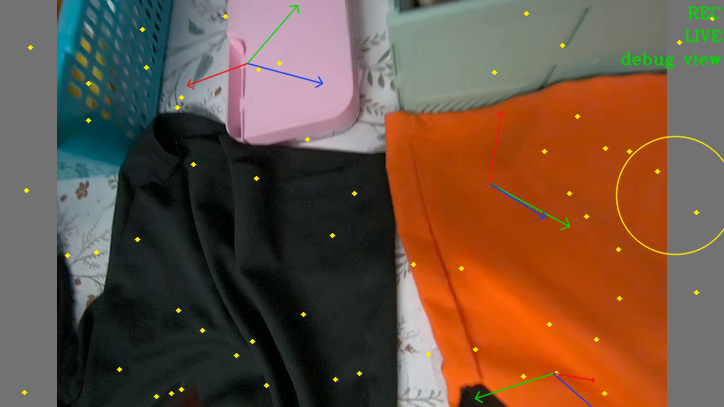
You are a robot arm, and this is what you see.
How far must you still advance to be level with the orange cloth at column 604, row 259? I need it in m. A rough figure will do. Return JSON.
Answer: {"answer_m": 0.08}
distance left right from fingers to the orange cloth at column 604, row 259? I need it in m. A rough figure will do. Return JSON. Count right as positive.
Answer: {"right_m": 0.15}
